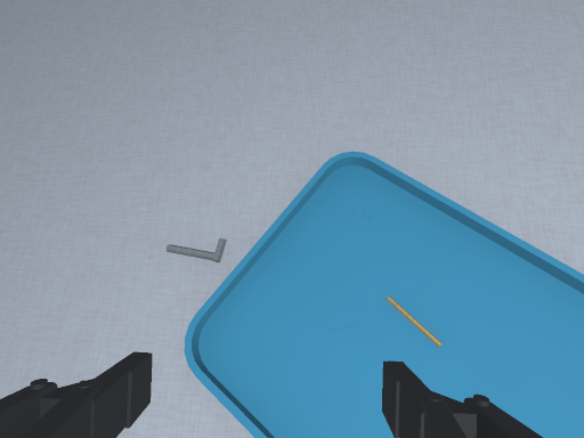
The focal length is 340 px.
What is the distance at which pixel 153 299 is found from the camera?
0.237 metres

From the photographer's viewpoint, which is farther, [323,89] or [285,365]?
[323,89]

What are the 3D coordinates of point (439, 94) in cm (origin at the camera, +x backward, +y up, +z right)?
(-27.7, 10.3, 12.2)

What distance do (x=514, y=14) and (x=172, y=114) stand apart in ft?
1.051

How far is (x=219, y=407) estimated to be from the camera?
0.205 m

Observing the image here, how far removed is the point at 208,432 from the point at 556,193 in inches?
10.88

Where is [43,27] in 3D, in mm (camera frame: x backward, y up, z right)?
(-377, 215, -279)

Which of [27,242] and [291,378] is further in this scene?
[27,242]

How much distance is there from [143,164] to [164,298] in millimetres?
119

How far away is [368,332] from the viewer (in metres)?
0.209

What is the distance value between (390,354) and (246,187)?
155 millimetres

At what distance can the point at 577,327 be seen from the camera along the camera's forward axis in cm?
19.6

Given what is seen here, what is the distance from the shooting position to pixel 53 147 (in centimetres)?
30.5

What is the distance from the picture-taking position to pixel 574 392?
0.184m

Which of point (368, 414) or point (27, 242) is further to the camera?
point (27, 242)

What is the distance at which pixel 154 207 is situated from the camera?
0.267 metres

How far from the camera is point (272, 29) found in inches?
13.05
